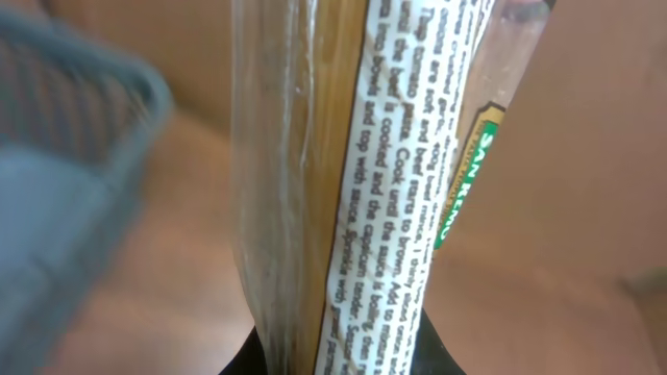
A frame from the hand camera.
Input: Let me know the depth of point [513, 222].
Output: around 81.3 cm
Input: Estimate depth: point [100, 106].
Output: around 45.9 cm
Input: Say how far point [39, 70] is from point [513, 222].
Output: around 92.7 cm
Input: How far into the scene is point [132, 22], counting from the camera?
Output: around 57.4 cm
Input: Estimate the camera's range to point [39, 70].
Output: around 43.1 cm
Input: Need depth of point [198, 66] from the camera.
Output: around 62.0 cm
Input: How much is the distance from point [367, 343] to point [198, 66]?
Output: around 66.8 cm
